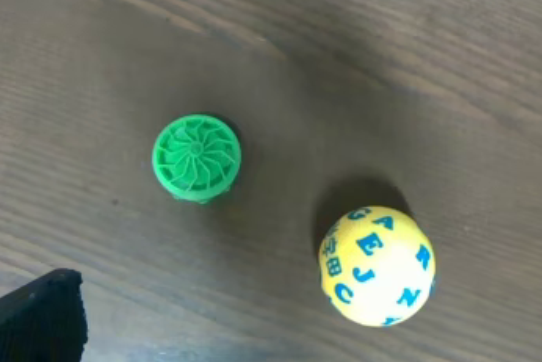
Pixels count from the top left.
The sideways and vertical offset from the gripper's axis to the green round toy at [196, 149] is 7 centimeters left and 8 centimeters down.
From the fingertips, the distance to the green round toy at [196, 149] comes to 22 centimeters.
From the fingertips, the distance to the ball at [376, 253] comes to 18 centimeters.
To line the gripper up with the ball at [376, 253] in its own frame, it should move 3 centimeters right and 11 centimeters down.
